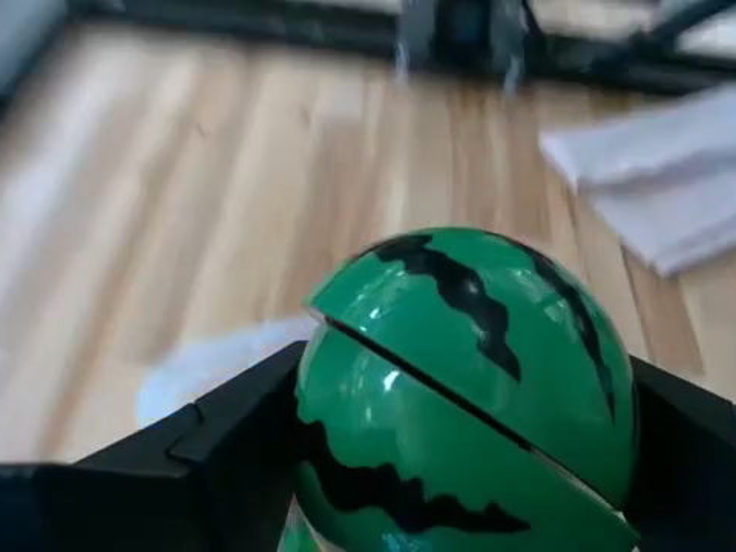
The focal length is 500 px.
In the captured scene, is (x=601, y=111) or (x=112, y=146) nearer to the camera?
(x=112, y=146)

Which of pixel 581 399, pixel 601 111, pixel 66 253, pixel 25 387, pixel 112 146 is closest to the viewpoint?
pixel 581 399

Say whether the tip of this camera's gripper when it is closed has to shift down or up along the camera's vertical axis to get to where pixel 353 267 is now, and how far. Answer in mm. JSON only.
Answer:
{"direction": "up", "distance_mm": 22}

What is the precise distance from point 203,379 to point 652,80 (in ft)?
1.634

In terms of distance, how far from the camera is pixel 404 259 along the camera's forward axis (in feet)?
0.256

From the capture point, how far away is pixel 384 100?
467 mm

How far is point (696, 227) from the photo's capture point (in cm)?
37.7

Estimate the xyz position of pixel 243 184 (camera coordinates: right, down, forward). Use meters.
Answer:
(-0.097, -0.072, 0.402)

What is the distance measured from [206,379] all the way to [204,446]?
0.266 metres

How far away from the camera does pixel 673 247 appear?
36.8cm

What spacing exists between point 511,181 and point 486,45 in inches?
6.17

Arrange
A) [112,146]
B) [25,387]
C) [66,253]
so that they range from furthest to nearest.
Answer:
1. [112,146]
2. [66,253]
3. [25,387]

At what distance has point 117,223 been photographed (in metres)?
0.376

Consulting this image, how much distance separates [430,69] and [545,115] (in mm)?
122

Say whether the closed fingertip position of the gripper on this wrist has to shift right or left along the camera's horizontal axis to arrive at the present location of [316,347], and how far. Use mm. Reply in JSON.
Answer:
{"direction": "left", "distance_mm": 28}

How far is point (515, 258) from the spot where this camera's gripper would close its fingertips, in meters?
0.039

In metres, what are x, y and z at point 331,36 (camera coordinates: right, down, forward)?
(-0.035, -0.236, 0.495)

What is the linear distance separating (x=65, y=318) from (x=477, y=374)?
1.114 ft

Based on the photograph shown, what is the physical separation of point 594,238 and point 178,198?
1.073ft

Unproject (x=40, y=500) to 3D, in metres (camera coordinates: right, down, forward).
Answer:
(-0.023, 0.016, 0.037)

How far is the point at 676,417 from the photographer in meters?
0.069

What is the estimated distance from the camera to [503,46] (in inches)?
18.71

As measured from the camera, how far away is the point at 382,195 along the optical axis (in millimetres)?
403

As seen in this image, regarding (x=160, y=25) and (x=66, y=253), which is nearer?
(x=66, y=253)

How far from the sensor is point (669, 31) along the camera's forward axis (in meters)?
0.435

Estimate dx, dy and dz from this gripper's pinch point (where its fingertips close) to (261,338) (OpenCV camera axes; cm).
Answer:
(-8.8, 2.0, 22.2)
